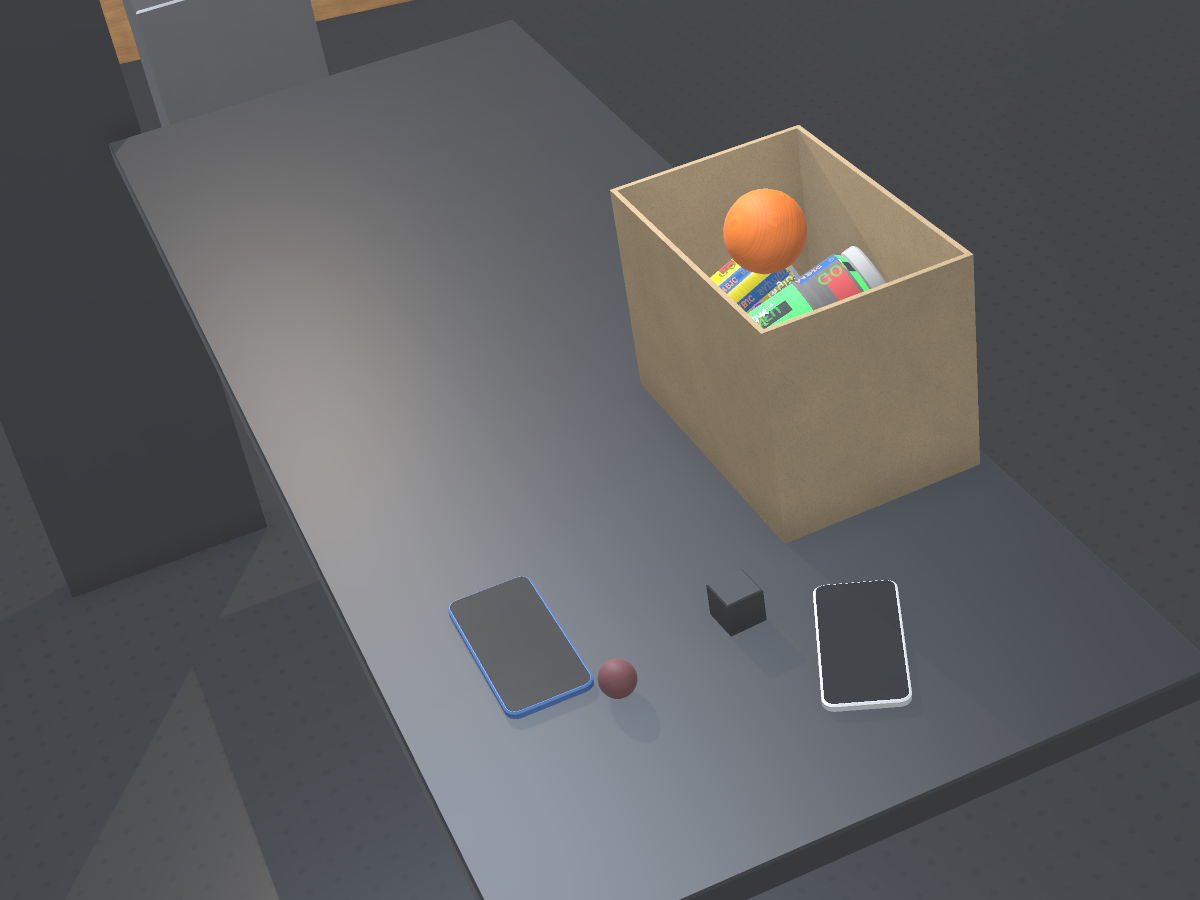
- object width the phone at (x=861, y=646): 0.07 m.
- the ball at (x=617, y=678) range from camera: 1.50 m.
- dist the ball at (x=617, y=678) to the block at (x=736, y=602): 0.12 m.
